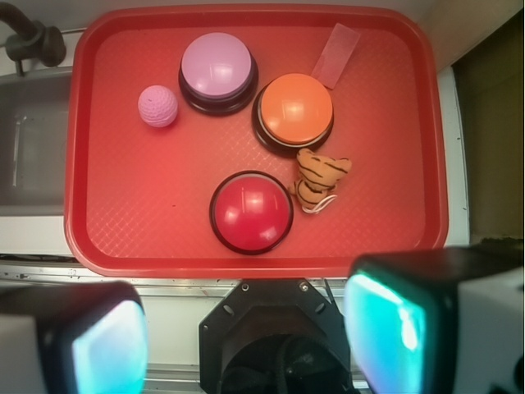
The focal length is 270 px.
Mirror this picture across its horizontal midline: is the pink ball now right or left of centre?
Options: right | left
left
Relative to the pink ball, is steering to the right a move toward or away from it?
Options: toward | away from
away from
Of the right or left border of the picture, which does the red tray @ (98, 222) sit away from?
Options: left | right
right
